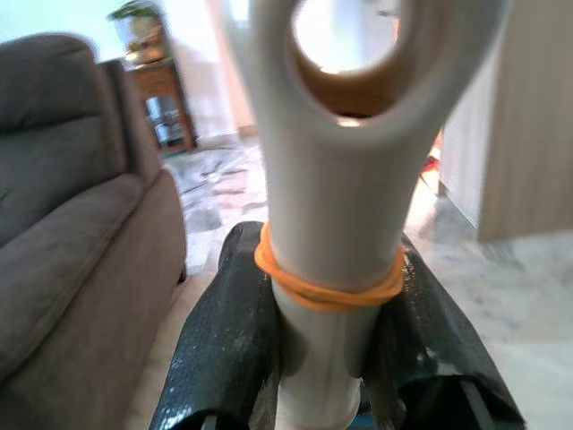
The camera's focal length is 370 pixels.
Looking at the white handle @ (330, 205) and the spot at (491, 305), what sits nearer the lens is the white handle @ (330, 205).
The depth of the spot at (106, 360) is 80 cm.
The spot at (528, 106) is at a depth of 101 cm.
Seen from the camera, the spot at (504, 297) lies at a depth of 103 cm.
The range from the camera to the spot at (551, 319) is 95 cm.
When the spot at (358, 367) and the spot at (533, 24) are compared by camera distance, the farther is the spot at (533, 24).
